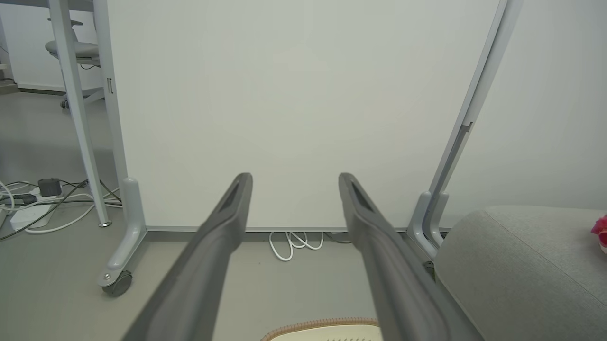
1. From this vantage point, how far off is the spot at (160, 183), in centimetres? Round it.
approx. 66 centimetres
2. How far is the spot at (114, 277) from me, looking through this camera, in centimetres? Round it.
approx. 56 centimetres
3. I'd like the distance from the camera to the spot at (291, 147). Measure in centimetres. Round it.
approx. 68 centimetres
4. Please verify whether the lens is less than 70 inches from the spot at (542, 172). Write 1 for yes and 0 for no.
1
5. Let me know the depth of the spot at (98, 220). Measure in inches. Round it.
approx. 32 inches
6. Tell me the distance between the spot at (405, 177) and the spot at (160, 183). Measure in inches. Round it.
approx. 30 inches
